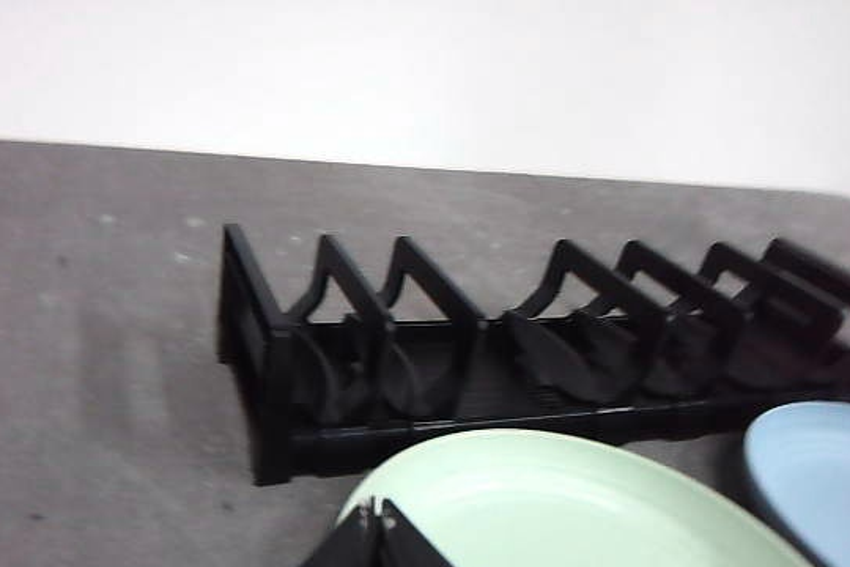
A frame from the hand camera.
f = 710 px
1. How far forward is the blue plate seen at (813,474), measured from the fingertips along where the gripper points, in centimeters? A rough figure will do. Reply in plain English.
Only counting the approach direction, the blue plate seen at (813,474) is forward of the fingertip plane by 24 cm.
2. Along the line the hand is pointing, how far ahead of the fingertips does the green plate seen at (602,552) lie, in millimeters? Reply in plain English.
In the gripper's forward direction, the gap from the tips to the green plate seen at (602,552) measures 158 mm.
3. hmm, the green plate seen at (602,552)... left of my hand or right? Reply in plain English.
In the photo, the green plate seen at (602,552) is found to the right of the gripper.
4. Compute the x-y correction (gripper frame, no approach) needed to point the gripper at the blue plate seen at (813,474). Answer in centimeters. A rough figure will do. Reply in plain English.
The sideways and vertical offset from the gripper's axis to the blue plate seen at (813,474) is 25 cm right and 12 cm down.
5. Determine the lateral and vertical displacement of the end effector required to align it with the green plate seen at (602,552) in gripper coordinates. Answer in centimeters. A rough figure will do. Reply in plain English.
Aligning the claw with the green plate seen at (602,552) in the end effector's frame takes 10 cm right and 11 cm down.
